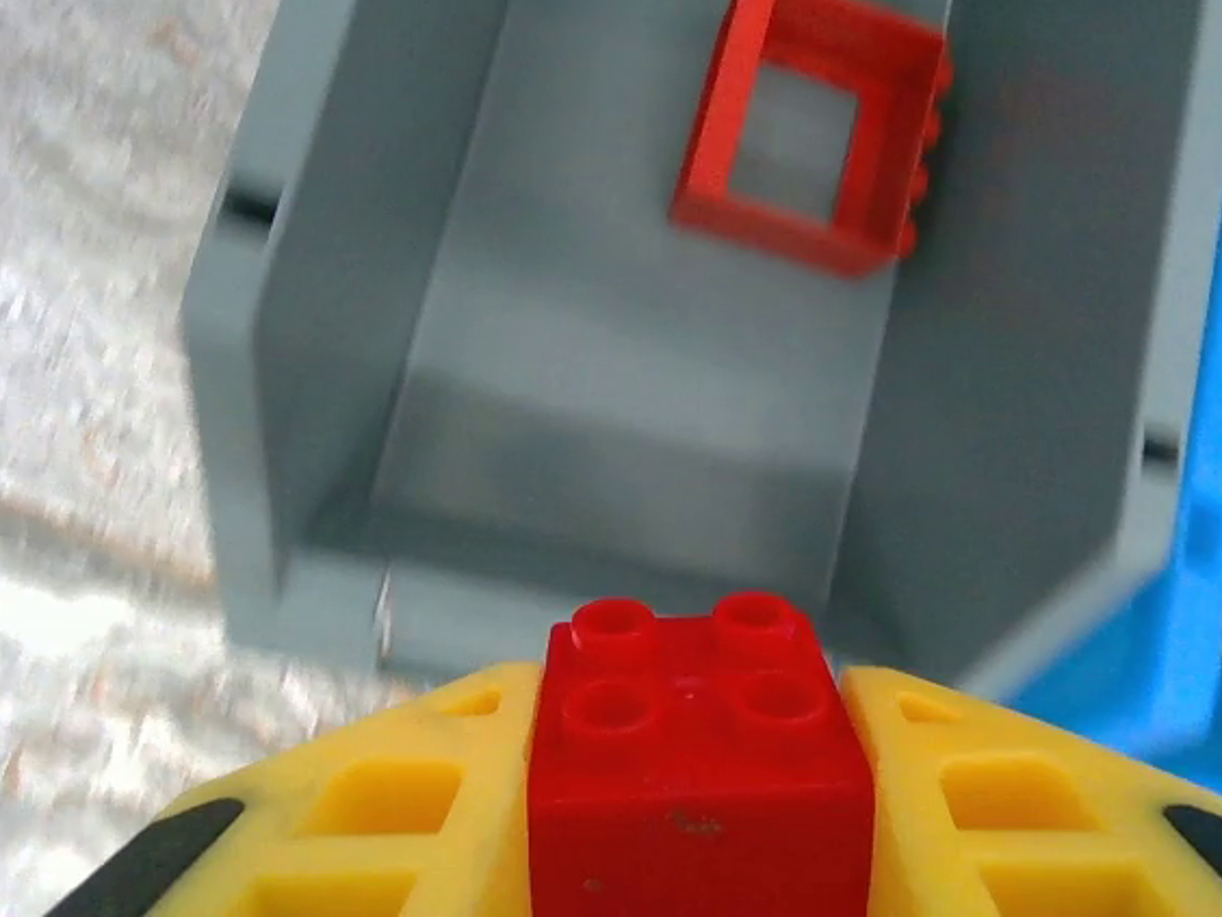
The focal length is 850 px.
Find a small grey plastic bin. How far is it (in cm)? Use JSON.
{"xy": [499, 397], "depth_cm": 22.8}
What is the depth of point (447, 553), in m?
0.188
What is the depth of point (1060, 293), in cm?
16.6
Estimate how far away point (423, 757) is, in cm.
6.9
